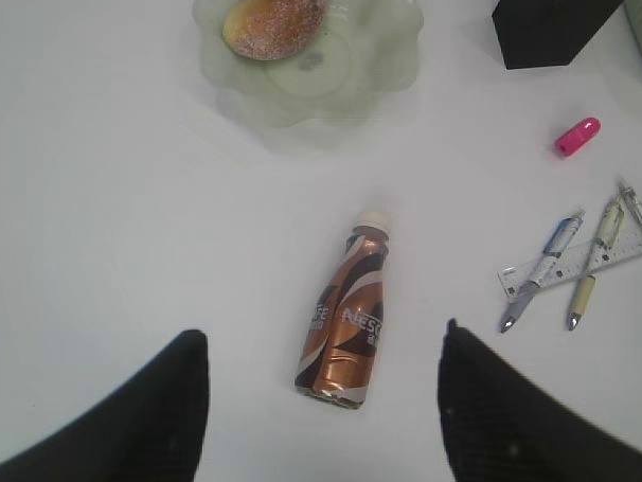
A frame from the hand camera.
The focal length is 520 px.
Of point (315, 371) and point (48, 141), the one in front from the camera's view is point (315, 371).
Along the viewing axis, point (621, 265) lies beyond point (616, 478) by 435 millimetres.
Along the camera's viewing axis, point (420, 262) is 485 millimetres out.
By my estimate, point (300, 237) is 482 millimetres from the camera.
Measured point to point, point (621, 265) and point (616, 478) are 500 millimetres apart.
